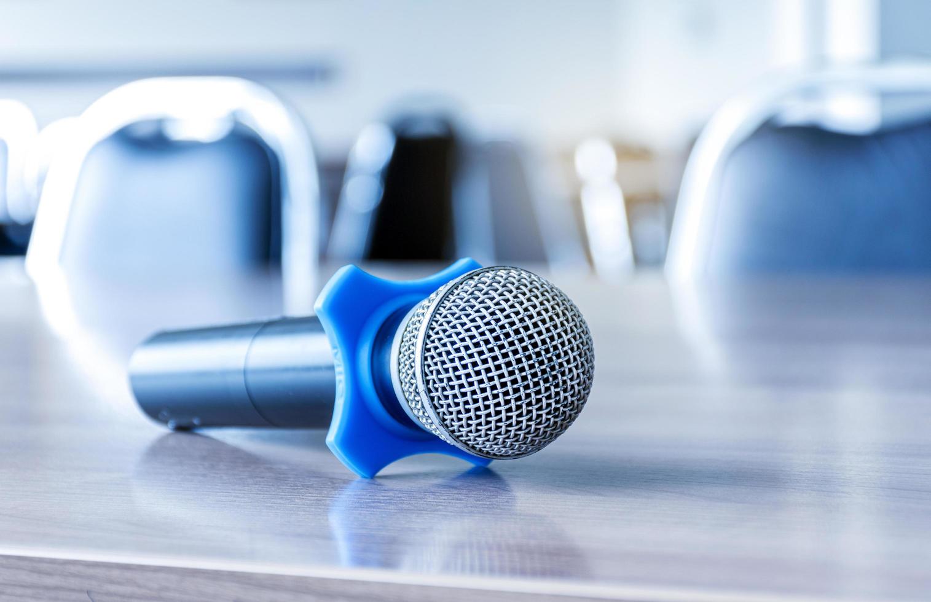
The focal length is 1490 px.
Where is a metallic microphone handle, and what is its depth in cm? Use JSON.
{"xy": [238, 375], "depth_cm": 46.8}
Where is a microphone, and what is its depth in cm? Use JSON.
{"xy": [390, 368], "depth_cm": 41.4}
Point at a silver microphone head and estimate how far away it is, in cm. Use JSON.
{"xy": [493, 363], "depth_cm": 39.5}
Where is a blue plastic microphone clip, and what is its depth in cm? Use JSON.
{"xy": [357, 368], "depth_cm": 42.4}
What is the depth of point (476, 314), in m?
0.399
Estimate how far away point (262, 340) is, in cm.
46.4
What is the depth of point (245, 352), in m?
0.468
